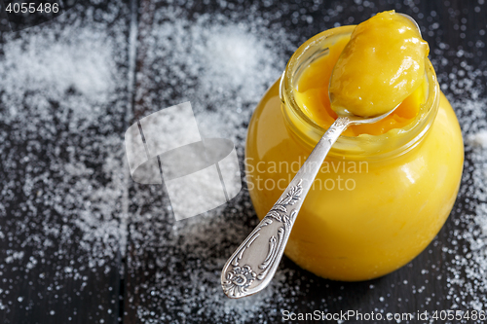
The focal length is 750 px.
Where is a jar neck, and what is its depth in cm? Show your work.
Position in the image: (359, 142)
Opposite edges: (281, 78), (422, 138)
Size in pixels = √((422 - 281)² + (138 - 78)²) = 153 px
Real size ≈ 5.9 cm
Depth = focal length · real size / size in pixels = 750 · 5.9 / 153 = 28.9 cm
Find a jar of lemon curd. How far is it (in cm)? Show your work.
Position in the image: (356, 170)
Opposite edges: (280, 79), (423, 248)
Size in pixels = √((423 - 280)² + (248 - 79)²) = 221 px
Real size ≈ 9.0 cm
Depth = focal length · real size / size in pixels = 750 · 9.0 / 221 = 30.5 cm
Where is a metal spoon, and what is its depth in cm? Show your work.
Position in the image: (281, 220)
Opposite edges: (229, 296), (412, 19)
Size in pixels = √((412 - 229)² + (296 - 19)²) = 332 px
Real size ≈ 12.4 cm
Depth = focal length · real size / size in pixels = 750 · 12.4 / 332 = 28.0 cm
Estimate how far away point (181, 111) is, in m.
0.420
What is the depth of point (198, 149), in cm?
40.5
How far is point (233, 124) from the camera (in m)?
0.414
